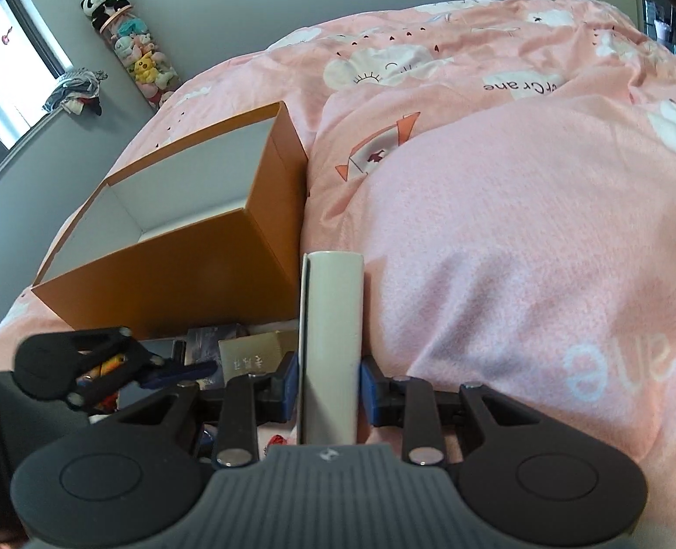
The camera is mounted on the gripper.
Camera-to-orange box @ 171,262 range (centimetres)? Reply in plain English.
Maybe 22.3 cm.
Give me the depth of the surface at 363,45. Answer in centimetres. Reply in plain English.
It's about 50.7 cm away.
Depth-wise, which is further back, the surface at 411,116 or the surface at 226,278? Reply in plain English.
The surface at 411,116 sits farther back.
What's the depth of the surface at 298,196 in this frame (centimetres)? Reply in plain English.
30.3 cm, roughly.
